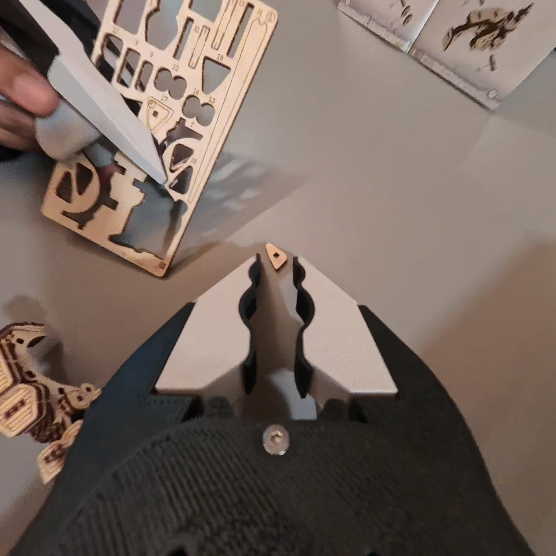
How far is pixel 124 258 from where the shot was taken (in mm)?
162

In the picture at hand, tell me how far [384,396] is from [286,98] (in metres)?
0.229

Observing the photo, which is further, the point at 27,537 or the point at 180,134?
the point at 180,134

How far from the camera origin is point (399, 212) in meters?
0.166

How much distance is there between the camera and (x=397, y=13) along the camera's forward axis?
19.8cm

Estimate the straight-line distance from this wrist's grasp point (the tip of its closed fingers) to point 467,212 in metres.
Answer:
0.137

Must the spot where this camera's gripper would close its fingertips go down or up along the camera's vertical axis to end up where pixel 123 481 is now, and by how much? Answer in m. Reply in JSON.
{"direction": "down", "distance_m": 0.053}

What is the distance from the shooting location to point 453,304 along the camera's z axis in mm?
147

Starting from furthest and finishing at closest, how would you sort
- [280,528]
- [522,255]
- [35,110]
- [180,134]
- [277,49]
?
[277,49], [180,134], [522,255], [35,110], [280,528]

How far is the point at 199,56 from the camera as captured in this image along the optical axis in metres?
0.124

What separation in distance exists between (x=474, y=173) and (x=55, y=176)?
0.288m

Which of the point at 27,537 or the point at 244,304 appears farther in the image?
the point at 244,304

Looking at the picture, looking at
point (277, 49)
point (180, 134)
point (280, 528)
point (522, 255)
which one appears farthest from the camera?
point (277, 49)

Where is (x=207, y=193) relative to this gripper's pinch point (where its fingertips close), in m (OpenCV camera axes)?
(-0.053, -0.049, 0.022)

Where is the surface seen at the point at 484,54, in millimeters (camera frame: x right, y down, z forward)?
(155, -168, 175)

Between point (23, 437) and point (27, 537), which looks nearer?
point (27, 537)

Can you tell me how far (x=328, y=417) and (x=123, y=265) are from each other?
16.3 centimetres

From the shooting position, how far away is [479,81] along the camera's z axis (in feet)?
0.601

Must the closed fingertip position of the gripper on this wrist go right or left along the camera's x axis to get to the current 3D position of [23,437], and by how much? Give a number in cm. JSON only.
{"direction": "left", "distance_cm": 14.5}

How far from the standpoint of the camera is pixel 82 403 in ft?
0.382

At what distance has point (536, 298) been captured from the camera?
14.6 cm

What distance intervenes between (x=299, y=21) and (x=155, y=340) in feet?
1.012

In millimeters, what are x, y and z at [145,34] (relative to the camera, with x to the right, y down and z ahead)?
(-73, -133, 127)

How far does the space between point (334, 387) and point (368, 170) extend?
16.6 centimetres

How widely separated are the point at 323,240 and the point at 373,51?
191 mm

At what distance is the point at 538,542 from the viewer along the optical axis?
4.50 inches

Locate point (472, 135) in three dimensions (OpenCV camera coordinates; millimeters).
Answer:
(151, -110, 181)
